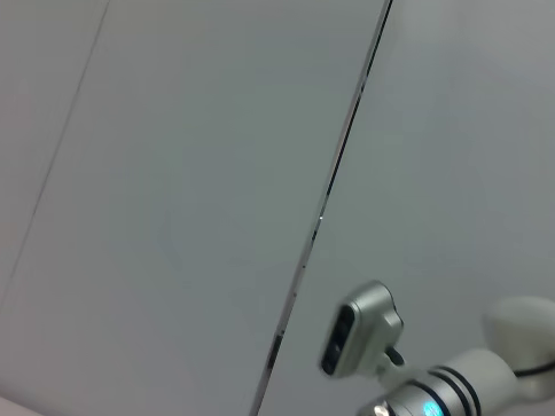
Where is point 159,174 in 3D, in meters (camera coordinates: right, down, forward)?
(-0.149, -0.042, 0.884)

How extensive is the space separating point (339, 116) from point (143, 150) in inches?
9.93

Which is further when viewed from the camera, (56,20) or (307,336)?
(56,20)

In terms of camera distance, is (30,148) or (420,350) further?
(30,148)

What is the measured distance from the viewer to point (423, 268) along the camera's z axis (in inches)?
31.92

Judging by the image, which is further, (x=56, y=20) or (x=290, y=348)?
(x=56, y=20)

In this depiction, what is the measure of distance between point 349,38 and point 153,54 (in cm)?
25.1

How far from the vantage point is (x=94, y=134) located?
2.975ft

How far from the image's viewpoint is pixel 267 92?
874 millimetres

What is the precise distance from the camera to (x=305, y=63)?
87.0 centimetres

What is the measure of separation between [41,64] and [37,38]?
3.8 cm

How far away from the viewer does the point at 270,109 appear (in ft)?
2.855

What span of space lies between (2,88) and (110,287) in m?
0.312

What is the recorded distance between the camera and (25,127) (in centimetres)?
92.5

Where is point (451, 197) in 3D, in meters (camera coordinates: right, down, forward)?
(0.200, -0.012, 0.819)

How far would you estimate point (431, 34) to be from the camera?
2.792ft

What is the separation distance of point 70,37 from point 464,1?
1.649 feet

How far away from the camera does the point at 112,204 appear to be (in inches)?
35.04

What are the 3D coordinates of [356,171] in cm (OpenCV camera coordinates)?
(9.4, -4.4, 84.2)

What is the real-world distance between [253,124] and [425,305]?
301mm

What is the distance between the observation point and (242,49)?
0.887 metres
